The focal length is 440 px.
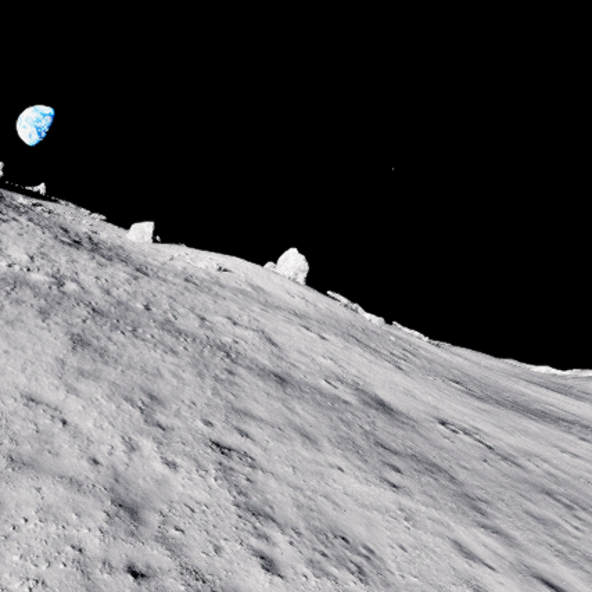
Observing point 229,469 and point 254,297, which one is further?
point 254,297

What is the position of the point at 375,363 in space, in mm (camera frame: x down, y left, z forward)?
(3708, -4132, 24202)

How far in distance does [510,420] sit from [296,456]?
15213 mm

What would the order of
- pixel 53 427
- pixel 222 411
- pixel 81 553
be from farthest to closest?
pixel 222 411
pixel 53 427
pixel 81 553

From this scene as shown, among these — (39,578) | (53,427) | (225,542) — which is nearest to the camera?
(39,578)

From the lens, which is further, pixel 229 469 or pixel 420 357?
pixel 420 357

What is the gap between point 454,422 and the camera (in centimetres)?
1788

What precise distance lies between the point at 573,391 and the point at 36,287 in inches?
2045

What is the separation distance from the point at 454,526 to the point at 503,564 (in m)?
1.10

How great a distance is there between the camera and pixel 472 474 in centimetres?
1307

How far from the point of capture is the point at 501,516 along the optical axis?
11.1m

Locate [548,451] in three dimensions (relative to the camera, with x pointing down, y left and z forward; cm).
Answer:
(618, -985, 1832)

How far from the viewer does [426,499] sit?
10.6 meters

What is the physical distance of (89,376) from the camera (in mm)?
10673

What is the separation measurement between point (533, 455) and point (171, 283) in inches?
795

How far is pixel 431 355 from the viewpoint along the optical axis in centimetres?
3837

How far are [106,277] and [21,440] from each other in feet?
51.0

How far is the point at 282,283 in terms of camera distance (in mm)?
39317

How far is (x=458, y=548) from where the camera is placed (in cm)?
902

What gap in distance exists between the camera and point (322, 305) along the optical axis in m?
37.1

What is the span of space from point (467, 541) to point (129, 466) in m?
7.04

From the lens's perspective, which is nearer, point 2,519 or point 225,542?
point 2,519

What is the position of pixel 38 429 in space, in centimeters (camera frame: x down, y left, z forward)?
(249, 480, 779)
